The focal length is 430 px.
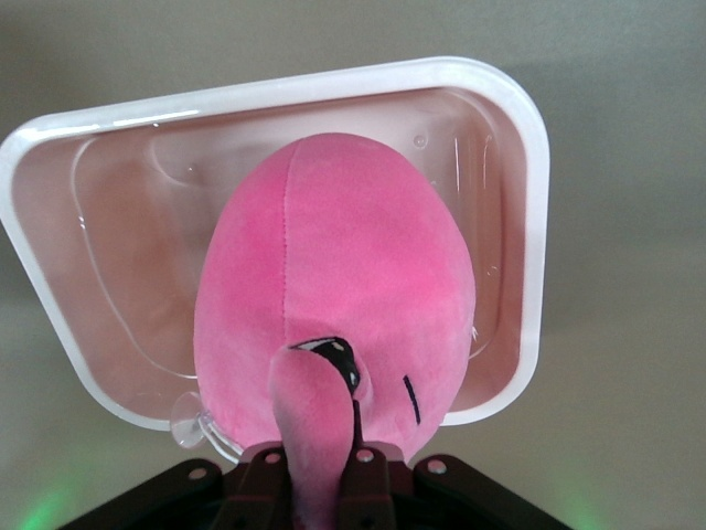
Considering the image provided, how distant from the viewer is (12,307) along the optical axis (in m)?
0.45

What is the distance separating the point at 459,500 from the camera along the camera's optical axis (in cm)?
9.7

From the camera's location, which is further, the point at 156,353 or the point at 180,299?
the point at 180,299

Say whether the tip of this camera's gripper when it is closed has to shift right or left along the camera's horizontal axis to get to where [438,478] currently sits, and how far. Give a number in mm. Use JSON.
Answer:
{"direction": "right", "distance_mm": 31}

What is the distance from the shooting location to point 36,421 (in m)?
0.52

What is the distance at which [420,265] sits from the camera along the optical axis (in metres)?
0.18

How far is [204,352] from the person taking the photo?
180mm

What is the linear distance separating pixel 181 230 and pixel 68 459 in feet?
1.25

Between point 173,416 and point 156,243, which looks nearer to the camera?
point 173,416

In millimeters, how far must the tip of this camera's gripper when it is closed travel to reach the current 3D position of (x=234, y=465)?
276

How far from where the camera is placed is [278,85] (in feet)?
0.72

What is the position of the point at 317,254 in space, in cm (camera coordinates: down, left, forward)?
(-0.5, 1.5, 16.9)

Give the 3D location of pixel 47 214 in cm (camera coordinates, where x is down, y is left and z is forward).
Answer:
(-3.5, 20.8, 28.5)

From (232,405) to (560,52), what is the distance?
1.090 feet

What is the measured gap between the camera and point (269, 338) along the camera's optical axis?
0.522 feet

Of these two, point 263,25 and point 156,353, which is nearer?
point 263,25

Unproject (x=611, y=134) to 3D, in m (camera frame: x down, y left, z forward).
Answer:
(-0.106, -0.205, 0.338)

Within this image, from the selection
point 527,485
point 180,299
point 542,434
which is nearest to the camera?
point 180,299

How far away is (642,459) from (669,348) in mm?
151

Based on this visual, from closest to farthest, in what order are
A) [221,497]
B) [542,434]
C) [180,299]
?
[221,497] → [180,299] → [542,434]

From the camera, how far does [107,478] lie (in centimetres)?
55.8

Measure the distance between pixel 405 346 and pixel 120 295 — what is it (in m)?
0.28

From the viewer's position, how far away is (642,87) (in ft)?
1.06

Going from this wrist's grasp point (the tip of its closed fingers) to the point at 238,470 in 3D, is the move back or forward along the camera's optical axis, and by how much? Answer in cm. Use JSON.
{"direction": "back", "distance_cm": 4.8}

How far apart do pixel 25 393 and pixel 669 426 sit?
72.9 centimetres

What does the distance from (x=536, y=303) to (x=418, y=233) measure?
113 mm

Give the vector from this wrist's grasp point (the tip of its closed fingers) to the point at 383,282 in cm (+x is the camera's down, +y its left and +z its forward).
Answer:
(-5.4, -2.2, 0.8)
